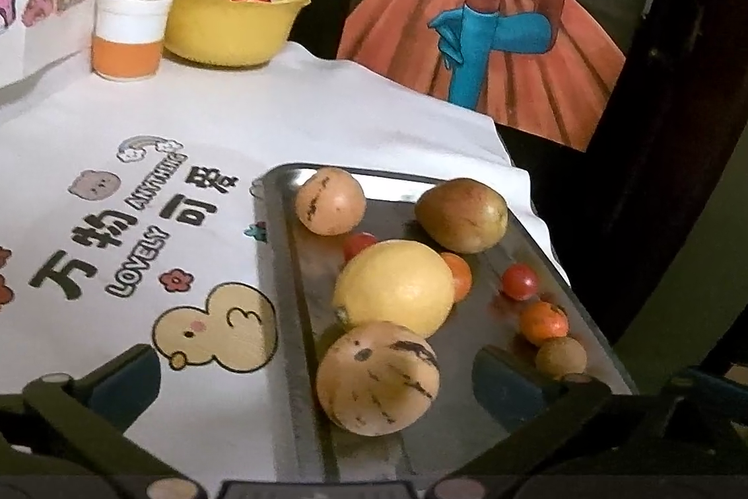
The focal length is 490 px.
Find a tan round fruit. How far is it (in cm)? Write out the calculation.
Location: (379, 376)
Edges: (326, 414), (429, 345)
Size in pixels = sqrt((429 - 326)^2 + (414 - 345)^2) = 124 px
Physical size ≈ 5.1 cm
Depth = focal length * physical size / size in pixels = 490 * 5.1 / 124 = 20.2 cm
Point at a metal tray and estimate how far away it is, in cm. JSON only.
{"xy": [456, 429], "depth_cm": 21.8}
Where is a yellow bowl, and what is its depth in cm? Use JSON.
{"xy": [218, 30], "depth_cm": 52.2}
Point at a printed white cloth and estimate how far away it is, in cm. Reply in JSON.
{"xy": [97, 227], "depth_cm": 28.2}
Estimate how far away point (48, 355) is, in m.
0.197
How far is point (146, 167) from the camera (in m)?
0.355
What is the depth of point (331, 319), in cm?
26.5
